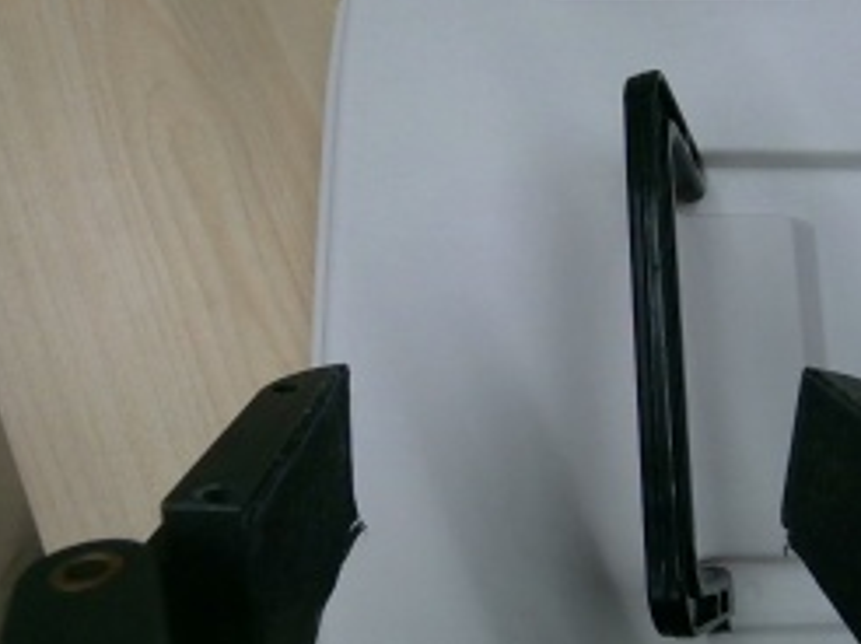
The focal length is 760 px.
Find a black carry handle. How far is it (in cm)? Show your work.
Position in the image: (691, 589)
Edges: (656, 71), (692, 633)
Size in pixels = sqrt((692 - 656)^2 + (633 - 71)^2) = 563 px
Physical size: about 10.3 cm
Distance from the camera = focal length * physical size / size in pixels = 760 * 10.3 / 563 = 13.9 cm
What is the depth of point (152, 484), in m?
0.20
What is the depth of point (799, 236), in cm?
18.8
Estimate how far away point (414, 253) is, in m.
0.18
